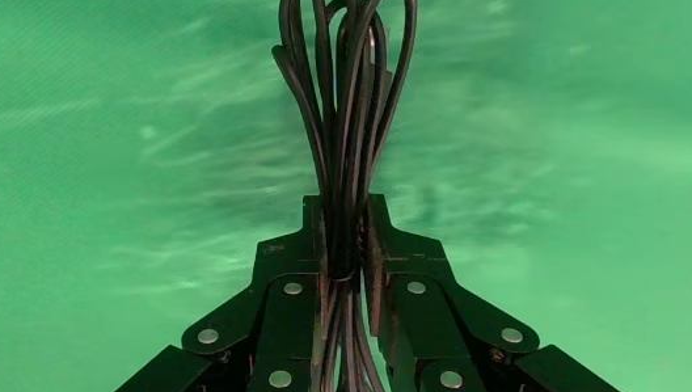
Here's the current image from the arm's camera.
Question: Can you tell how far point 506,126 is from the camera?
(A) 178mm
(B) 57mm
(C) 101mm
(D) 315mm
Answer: A

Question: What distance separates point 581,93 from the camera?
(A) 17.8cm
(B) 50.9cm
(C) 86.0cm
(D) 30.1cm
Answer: A

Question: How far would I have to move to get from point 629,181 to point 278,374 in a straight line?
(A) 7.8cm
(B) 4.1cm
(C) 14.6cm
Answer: C

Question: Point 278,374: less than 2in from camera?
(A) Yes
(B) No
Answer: B

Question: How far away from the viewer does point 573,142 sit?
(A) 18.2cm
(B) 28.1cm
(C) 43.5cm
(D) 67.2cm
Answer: A

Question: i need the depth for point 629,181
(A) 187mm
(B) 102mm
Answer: A

